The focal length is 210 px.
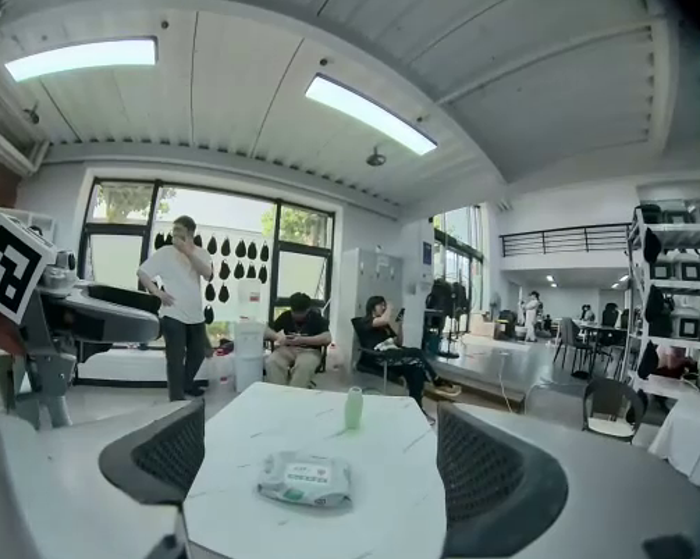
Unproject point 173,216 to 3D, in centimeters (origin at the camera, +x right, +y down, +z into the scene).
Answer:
(-216.1, -86.4, 204.8)

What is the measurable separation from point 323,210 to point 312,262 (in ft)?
2.793

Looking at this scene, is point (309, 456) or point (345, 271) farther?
point (345, 271)

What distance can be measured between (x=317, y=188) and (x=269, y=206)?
0.736 metres

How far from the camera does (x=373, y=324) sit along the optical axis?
2.231 metres

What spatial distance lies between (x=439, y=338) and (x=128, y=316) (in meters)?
4.186

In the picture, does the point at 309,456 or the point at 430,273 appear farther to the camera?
the point at 430,273

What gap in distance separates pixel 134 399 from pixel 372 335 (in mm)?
2653

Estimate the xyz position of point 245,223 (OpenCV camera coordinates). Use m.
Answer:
(-1.386, -0.794, 2.598)

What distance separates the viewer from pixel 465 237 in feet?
16.788

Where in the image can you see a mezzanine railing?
(561, 239)

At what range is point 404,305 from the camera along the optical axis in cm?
318.2

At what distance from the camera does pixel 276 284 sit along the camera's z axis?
2.781 meters

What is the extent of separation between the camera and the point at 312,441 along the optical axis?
1.535 feet

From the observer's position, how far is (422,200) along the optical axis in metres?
3.370

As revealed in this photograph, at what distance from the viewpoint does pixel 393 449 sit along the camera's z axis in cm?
46.2

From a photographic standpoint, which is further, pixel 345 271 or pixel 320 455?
pixel 345 271

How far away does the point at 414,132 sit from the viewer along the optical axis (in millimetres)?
1541
